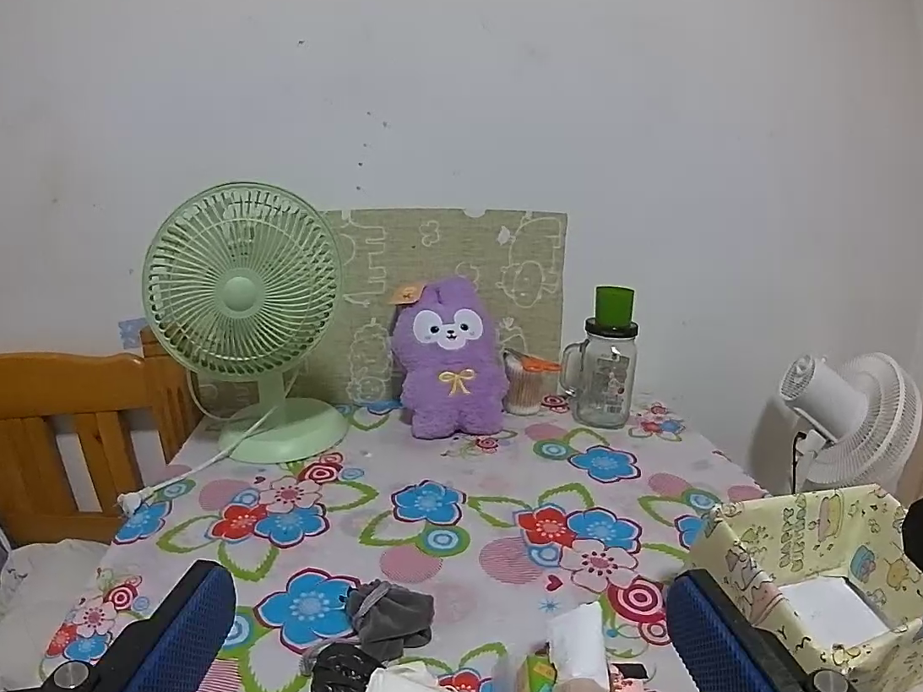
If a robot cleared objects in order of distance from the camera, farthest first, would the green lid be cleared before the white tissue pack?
yes
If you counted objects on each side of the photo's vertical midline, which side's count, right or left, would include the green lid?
right
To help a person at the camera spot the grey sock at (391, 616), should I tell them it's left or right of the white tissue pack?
left
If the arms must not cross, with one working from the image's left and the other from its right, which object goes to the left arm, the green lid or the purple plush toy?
the purple plush toy
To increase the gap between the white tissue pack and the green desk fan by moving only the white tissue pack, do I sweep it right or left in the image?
right
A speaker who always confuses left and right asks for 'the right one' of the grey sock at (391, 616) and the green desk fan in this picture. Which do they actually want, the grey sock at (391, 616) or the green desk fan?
the green desk fan
